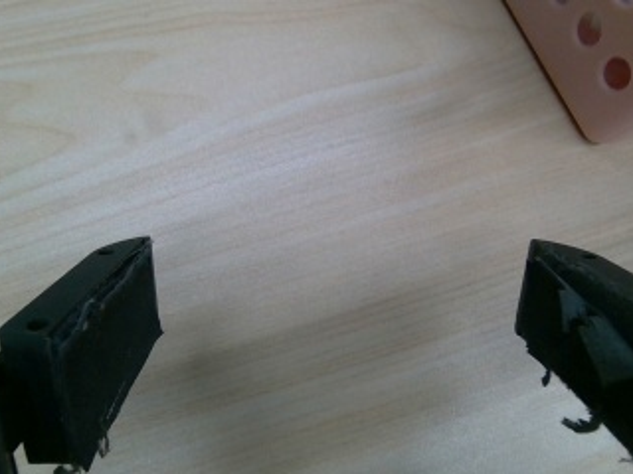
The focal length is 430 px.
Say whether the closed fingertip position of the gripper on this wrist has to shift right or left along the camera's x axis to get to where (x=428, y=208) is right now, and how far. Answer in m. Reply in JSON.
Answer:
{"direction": "right", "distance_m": 0.029}

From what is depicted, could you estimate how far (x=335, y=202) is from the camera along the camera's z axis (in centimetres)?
12.9

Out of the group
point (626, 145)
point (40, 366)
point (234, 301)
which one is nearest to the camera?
point (40, 366)

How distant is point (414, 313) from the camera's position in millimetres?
123

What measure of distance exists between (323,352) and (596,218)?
0.306 ft

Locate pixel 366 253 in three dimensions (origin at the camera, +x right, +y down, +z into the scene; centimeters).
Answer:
(1.4, 0.5, 12.6)

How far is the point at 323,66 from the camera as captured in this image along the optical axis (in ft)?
0.459

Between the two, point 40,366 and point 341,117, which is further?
point 341,117

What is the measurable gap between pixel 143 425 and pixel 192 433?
13mm

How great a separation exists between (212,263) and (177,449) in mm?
49

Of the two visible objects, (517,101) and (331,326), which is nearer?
(331,326)

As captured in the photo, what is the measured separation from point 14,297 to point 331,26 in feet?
0.419

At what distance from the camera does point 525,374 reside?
0.397ft

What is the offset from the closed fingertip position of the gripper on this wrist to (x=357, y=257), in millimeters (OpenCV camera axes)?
(7, -2, 11)

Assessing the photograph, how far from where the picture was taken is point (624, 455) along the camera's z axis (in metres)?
0.118

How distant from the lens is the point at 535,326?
0.292 feet

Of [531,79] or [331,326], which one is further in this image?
[531,79]

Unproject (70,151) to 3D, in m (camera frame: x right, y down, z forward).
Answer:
(-0.074, -0.026, 0.126)

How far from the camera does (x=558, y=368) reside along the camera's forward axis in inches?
3.26

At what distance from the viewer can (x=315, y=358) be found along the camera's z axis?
0.385 ft

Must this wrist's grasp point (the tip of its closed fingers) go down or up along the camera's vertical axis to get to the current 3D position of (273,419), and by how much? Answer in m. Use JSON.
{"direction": "down", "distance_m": 0.041}

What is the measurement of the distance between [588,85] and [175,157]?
124 millimetres

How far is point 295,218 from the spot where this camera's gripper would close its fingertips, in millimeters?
21

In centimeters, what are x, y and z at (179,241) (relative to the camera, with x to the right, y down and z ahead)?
(-4.0, 0.1, 12.2)

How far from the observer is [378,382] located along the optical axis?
0.117 meters

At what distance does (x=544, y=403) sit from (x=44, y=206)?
15.2 centimetres

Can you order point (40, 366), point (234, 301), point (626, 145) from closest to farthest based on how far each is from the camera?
point (40, 366)
point (234, 301)
point (626, 145)
